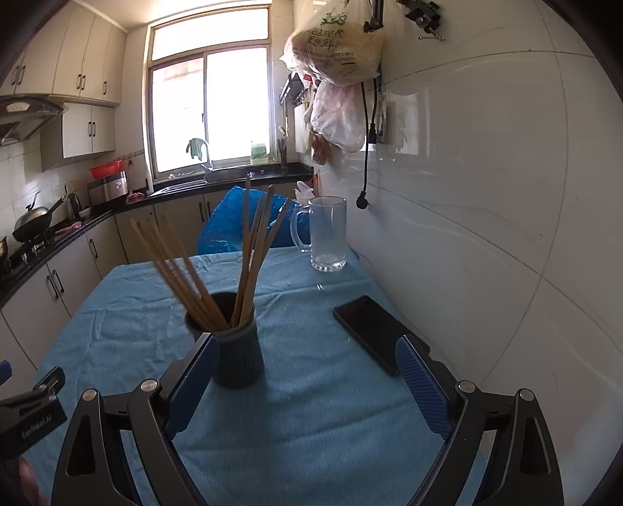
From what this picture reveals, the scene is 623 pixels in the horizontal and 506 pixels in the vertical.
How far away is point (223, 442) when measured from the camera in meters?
0.20

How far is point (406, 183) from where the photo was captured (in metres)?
0.49

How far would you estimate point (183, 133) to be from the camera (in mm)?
1650

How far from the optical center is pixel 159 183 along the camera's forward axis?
1.68 m

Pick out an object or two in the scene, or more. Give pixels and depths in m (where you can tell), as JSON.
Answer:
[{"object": "blue plastic bag", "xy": [236, 218], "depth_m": 0.827}, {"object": "clear glass mug", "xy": [329, 234]}, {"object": "holder", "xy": [234, 346], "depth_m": 0.231}, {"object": "phone", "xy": [370, 331], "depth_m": 0.345}, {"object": "chopsticks", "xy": [245, 271], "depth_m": 0.248}]

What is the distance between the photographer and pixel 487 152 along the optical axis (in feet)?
0.81

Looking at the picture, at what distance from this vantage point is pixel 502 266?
0.866 ft

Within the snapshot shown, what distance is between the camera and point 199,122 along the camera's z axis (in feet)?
5.37

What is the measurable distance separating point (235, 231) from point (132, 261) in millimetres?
1232

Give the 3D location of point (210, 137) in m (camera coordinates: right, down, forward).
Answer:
(-0.837, -1.144, 1.723)

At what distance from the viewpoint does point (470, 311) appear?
0.34 metres

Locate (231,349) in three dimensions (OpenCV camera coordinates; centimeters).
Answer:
(-7.9, 8.4, 23.1)

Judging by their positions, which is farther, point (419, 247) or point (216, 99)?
point (216, 99)

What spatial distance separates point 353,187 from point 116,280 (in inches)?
32.21

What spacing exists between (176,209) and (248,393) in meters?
1.46

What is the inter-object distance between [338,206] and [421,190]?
0.18m

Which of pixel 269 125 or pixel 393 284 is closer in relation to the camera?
pixel 393 284

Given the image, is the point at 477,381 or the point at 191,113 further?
the point at 191,113
